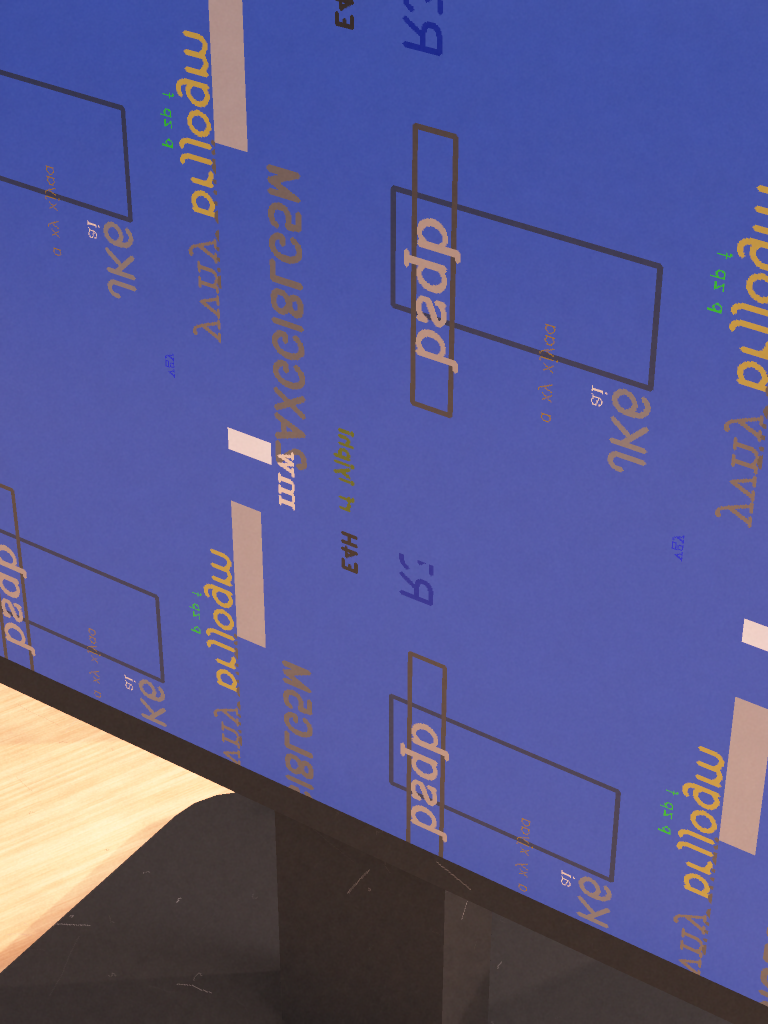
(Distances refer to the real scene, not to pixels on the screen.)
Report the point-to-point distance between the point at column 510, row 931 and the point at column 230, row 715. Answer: Approximately 148 mm
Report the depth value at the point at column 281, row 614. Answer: Approximately 546 mm
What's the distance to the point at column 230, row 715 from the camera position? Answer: Approximately 576 mm
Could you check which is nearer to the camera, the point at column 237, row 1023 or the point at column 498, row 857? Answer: The point at column 498, row 857
